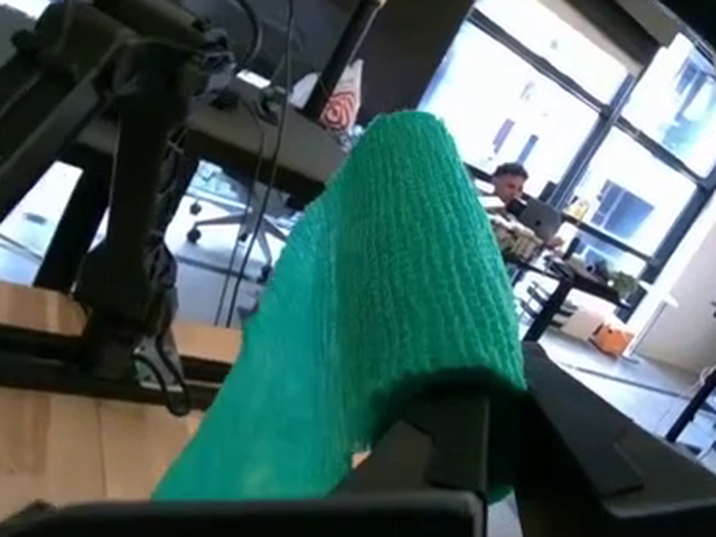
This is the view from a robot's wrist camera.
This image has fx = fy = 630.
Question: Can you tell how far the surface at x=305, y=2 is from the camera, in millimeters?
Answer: Around 2958 millimeters.

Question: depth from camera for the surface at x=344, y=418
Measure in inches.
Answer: Around 3.7 inches.

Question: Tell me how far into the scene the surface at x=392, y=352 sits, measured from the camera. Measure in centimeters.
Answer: Around 8.8 centimeters.

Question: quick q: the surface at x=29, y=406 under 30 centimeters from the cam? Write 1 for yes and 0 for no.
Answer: 0

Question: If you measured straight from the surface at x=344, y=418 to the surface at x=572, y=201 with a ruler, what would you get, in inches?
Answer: Around 185.1 inches.

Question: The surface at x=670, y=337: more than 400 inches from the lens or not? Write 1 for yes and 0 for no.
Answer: 0

